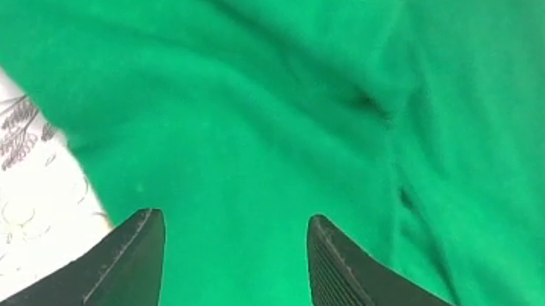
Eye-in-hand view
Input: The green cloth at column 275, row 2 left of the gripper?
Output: no
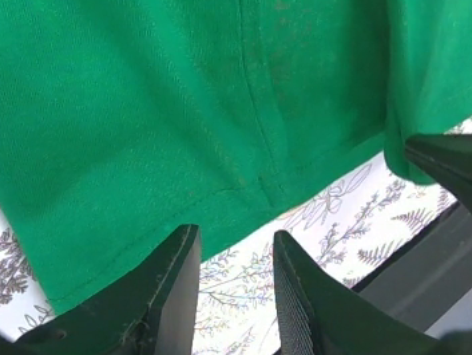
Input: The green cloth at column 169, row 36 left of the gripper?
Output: yes
